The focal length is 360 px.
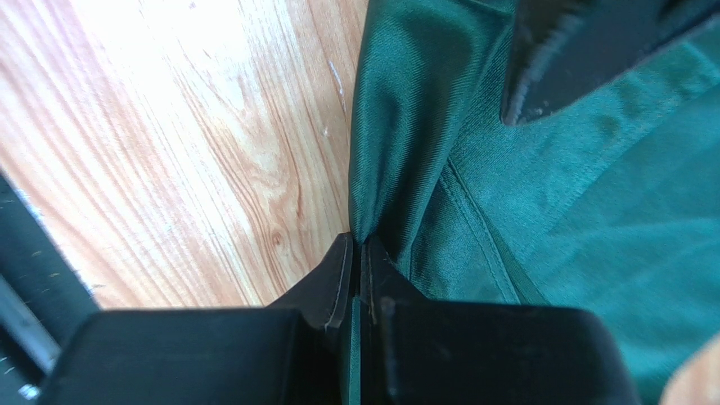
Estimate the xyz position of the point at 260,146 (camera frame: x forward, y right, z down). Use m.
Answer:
(0.136, -0.036, -0.021)

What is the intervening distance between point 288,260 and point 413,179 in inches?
2.42

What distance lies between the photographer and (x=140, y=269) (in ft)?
0.46

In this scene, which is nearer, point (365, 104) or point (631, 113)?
point (365, 104)

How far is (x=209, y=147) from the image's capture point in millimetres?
133

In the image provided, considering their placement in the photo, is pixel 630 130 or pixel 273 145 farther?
pixel 630 130

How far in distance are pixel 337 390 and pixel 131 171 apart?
0.11 metres

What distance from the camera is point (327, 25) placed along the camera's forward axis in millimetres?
128

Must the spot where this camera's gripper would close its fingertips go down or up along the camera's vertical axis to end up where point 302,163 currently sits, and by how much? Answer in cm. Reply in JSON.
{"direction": "up", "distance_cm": 3.2}

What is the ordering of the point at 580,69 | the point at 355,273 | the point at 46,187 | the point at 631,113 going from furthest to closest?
1. the point at 631,113
2. the point at 46,187
3. the point at 355,273
4. the point at 580,69

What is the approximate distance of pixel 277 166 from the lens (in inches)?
5.50

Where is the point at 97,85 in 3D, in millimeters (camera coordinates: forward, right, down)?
(120, -86, -39)

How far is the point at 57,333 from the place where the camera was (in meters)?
0.15

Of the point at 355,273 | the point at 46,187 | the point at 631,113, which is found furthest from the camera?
the point at 631,113

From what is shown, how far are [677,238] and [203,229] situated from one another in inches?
9.21

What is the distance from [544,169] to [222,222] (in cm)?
13.9

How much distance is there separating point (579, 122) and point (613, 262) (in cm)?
8.1

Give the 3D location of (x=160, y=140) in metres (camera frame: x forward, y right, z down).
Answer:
(0.129, -0.070, -0.022)

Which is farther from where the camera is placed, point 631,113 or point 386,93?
point 631,113

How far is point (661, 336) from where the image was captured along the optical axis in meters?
0.21

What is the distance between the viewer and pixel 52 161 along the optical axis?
0.12 m

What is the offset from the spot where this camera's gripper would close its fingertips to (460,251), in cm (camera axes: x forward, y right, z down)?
(1.3, 4.8, 0.5)

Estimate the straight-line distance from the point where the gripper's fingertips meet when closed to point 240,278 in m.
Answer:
0.05

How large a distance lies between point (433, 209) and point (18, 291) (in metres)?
0.17

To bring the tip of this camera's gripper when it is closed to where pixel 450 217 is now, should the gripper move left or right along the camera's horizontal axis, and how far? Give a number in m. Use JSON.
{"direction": "right", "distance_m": 0.042}

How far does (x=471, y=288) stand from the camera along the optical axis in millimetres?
170

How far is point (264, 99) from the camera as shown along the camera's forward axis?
0.431 ft
